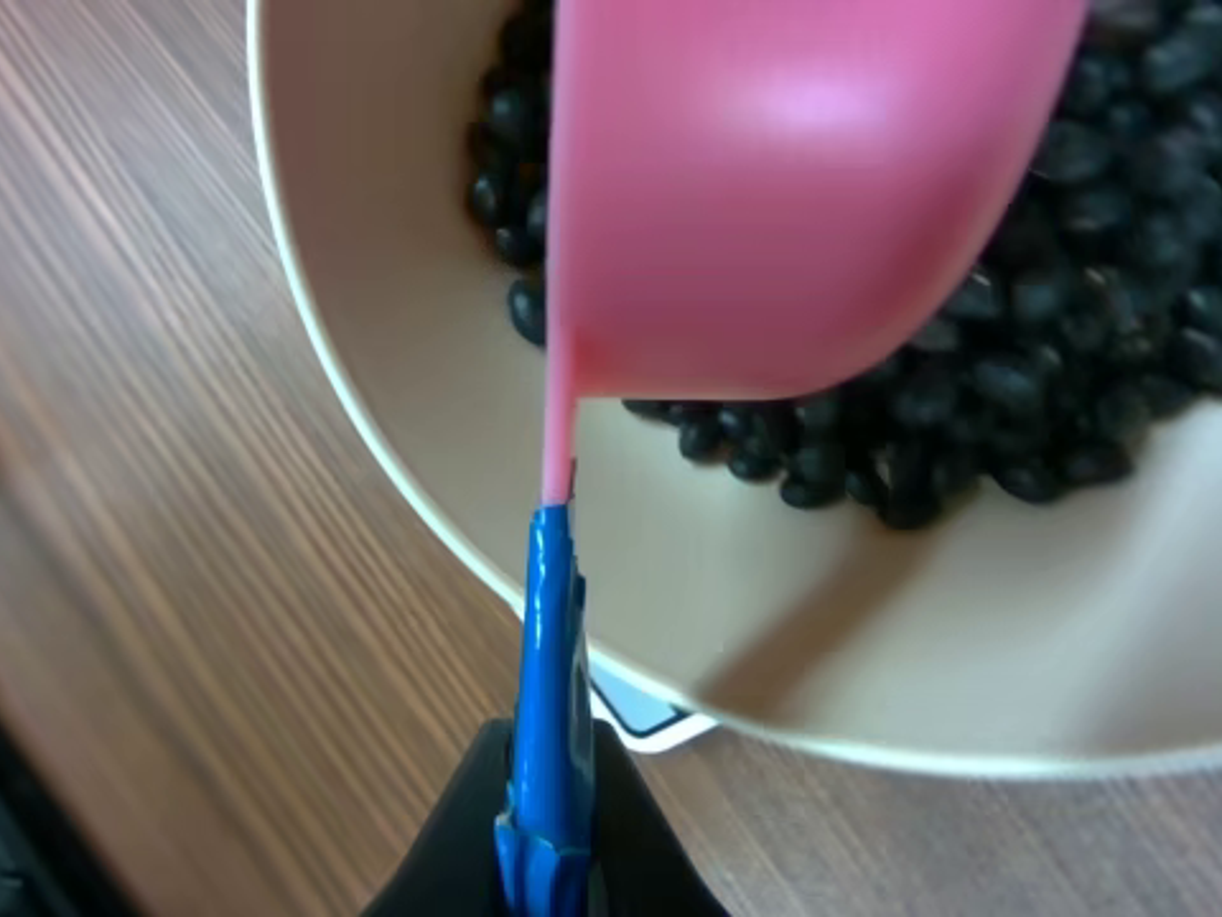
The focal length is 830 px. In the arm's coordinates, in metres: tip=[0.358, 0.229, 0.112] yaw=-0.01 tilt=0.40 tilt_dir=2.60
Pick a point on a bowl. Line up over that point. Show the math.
Bowl: at (1116, 632)
Going straight down, the gripper lands at: (601, 681)
Error right in the picture ≈ 0.066 m
Error up in the picture ≈ 0.008 m
Picture right, in the arm's axes = (cos(yaw), sin(yaw)) = (cos(-0.01), sin(-0.01)) = (1.000, -0.010)
Picture up, in the arm's axes = (-sin(yaw), cos(yaw)) = (0.010, 1.000)
Move = error right · picture right + error up · picture up = 0.066 · (1.000, -0.010) + 0.008 · (0.010, 1.000) = (0.066, 0.007) m
Goal = tip + move = (0.358, 0.229) + (0.066, 0.007) = (0.424, 0.236) m
Length of the move = √(0.066² + 0.007²) = 0.066 m
Lined up before moving (within 0.02 m)? 0.066 ≥ 0.02, so no
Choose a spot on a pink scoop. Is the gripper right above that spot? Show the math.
Pink scoop: at (795, 141)
Going straight down, the gripper lands at: (601, 681)
Error right in the picture ≈ 0.022 m
Error up in the picture ≈ 0.067 m
Picture right, in the arm's axes = (cos(yaw), sin(yaw)) = (cos(-0.01), sin(-0.01)) = (1.000, -0.010)
Picture up, in the arm's axes = (-sin(yaw), cos(yaw)) = (0.010, 1.000)
Move = error right · picture right + error up · picture up = 0.022 · (1.000, -0.010) + 0.067 · (0.010, 1.000) = (0.023, 0.067) m
Goal = tip + move = (0.358, 0.229) + (0.023, 0.067) = (0.381, 0.296) m
Length of the move = √(0.023² + 0.067²) = 0.071 m
Lined up (within 0.02 m)? 0.071 ≥ 0.02, so no
